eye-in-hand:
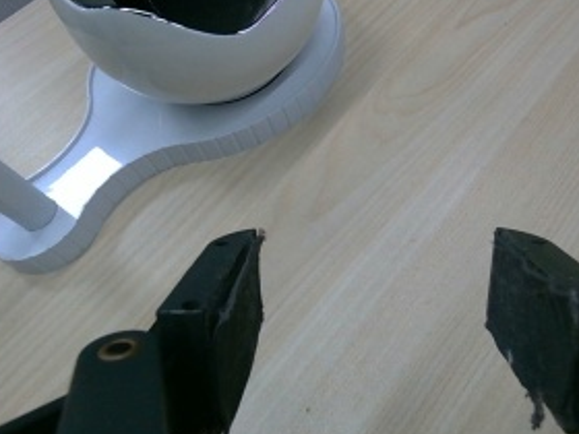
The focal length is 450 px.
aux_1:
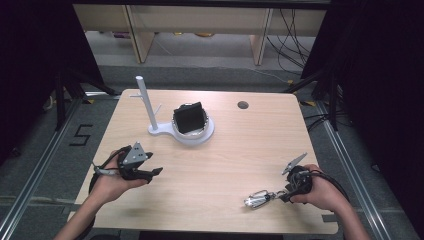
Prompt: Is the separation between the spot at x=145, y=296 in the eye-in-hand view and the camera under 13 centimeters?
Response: No.

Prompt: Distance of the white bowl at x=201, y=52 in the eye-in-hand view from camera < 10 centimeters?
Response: No.

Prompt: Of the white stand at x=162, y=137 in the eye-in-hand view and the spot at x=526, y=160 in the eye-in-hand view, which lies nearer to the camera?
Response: Out of the white stand at x=162, y=137 in the eye-in-hand view and the spot at x=526, y=160 in the eye-in-hand view, closest to the camera is the spot at x=526, y=160 in the eye-in-hand view.

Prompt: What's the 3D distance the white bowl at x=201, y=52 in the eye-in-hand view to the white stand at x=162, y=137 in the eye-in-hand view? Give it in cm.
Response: distance from the white bowl at x=201, y=52 in the eye-in-hand view to the white stand at x=162, y=137 in the eye-in-hand view is roughly 7.0 centimeters

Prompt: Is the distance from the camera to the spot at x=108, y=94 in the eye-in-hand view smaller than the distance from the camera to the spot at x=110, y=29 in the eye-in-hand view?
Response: No.

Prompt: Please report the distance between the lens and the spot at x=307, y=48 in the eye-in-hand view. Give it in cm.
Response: Measured from the camera, the spot at x=307, y=48 in the eye-in-hand view is 26.6 centimeters away.

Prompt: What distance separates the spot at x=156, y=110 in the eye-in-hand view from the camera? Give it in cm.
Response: The spot at x=156, y=110 in the eye-in-hand view appears at a camera distance of 27.0 centimeters.

